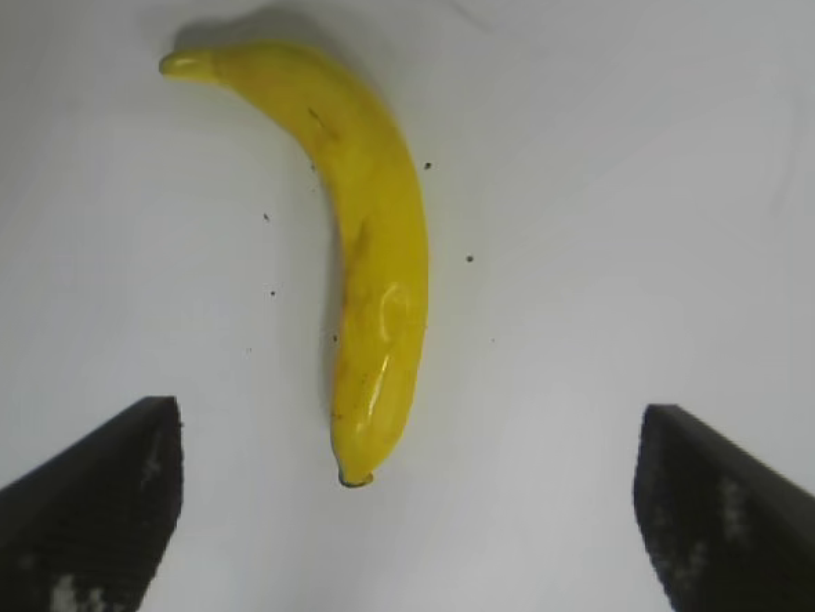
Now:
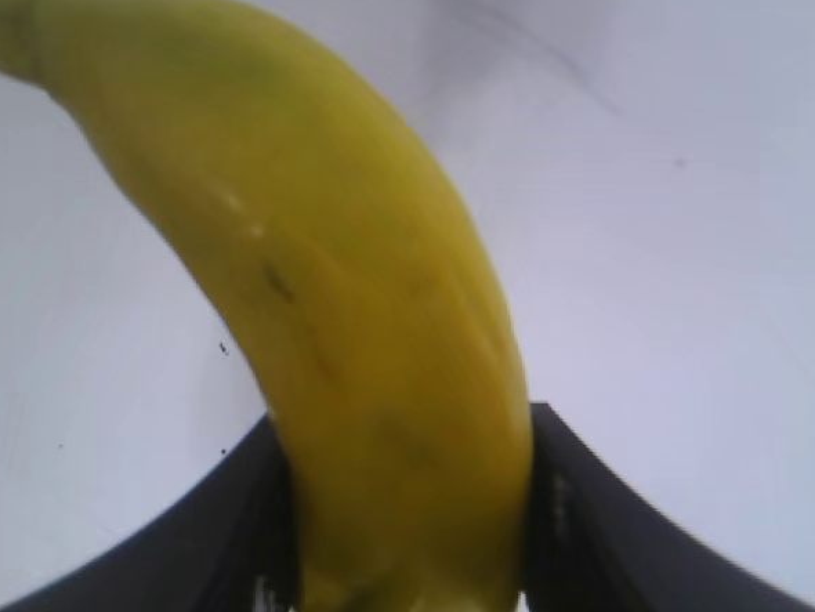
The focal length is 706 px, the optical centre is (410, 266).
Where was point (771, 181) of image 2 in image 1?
[778, 47]
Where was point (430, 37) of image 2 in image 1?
out of view
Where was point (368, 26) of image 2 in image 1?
out of view
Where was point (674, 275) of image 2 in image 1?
[696, 133]
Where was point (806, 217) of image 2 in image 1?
[810, 80]
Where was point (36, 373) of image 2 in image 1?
[138, 215]
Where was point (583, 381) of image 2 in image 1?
[616, 232]
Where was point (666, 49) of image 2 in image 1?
out of view
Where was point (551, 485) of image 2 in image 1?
on the gripper
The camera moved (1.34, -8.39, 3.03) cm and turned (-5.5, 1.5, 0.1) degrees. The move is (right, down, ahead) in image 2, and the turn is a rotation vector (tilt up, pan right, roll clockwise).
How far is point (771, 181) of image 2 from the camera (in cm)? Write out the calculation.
Same point in image 1: (778, 47)
Lens distortion: small
Without the rotation = (778, 47) rotated by (5.5, -1.5, -0.1) degrees = (767, -27)
Disparity in y = -27 - 181 = -208 px
Pixels from centre = -27 - 266 = -293 px
Depth = (focal length * move down - pixels from centre * move ahead) / disparity = (706 * (-8.39) - (-293) * 3.03) / (-208) = (-5923.34 - (-887.79)) / (-208) = -5035.55 / (-208) = 24.2 cm
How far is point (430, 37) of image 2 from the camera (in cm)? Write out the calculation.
Same point in image 1: out of view, so can't triangulate
Depth by eye: about 22.8 cm
